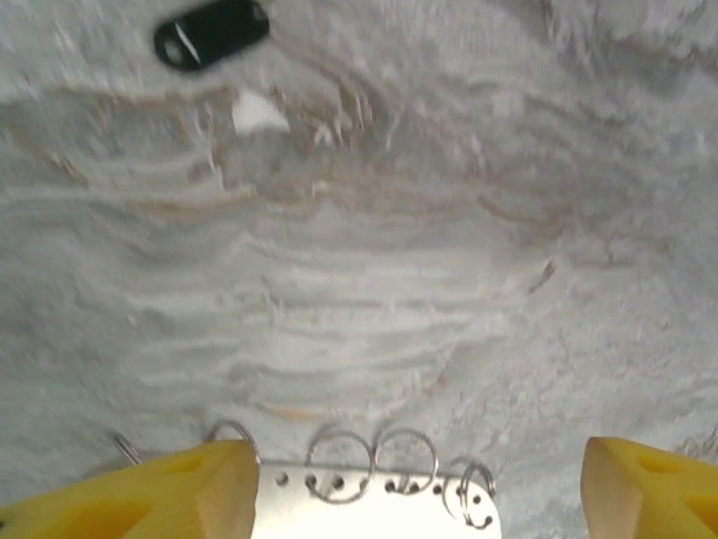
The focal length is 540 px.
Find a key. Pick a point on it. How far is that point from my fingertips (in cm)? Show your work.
Where the fingertips would meet: pixel (418, 470), depth ≈ 9.3 cm
Key: pixel (211, 32), depth ≈ 20.3 cm
Ahead = object depth - fingertip depth = 20.3 - 9.3 = 11.0 cm
Right of the fingertips ≈ -7.6 cm
Down from the fingertips ≈ -12.3 cm
Distance = sqrt(ahead^2 + right^2 + down^2) = sqrt(11.0^2 + (-7.6)^2 + (-12.3)^2) = 18.2 cm
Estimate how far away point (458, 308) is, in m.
0.232
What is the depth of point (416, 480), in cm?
20.2
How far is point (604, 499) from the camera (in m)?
0.084
